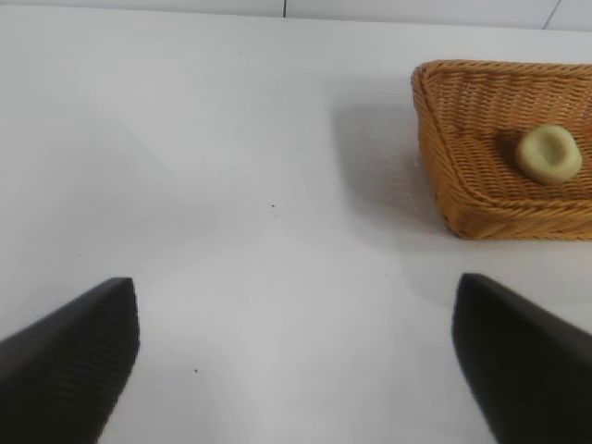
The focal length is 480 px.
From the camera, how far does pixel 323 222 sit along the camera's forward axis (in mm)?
455

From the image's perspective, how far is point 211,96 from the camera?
54.9cm

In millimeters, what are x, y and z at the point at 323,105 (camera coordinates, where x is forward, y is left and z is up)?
(556, -25, 120)

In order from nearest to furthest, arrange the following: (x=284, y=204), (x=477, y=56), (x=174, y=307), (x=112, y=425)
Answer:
(x=112, y=425), (x=174, y=307), (x=284, y=204), (x=477, y=56)

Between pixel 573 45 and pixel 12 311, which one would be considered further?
pixel 573 45

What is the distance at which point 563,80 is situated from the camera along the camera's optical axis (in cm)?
49.1

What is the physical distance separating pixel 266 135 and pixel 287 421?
0.293 metres

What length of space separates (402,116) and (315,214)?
0.599 feet

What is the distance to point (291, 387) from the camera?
35.8cm

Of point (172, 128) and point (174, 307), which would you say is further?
point (172, 128)

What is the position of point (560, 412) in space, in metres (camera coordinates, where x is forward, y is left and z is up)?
(0.081, -0.044, -0.034)

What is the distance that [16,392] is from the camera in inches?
2.91

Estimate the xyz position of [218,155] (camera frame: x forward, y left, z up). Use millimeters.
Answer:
(495, 86, 55)

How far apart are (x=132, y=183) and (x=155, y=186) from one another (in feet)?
0.073

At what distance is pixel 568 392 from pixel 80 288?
386 millimetres

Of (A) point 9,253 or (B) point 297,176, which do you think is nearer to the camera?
(A) point 9,253

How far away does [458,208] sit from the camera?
396 mm

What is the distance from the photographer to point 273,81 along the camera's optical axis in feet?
1.888

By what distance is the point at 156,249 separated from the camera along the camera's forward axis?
421 mm

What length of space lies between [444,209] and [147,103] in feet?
1.109

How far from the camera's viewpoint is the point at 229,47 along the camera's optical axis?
23.98 inches

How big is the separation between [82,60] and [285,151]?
0.272 m

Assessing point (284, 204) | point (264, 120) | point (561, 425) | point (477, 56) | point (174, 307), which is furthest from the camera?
point (477, 56)
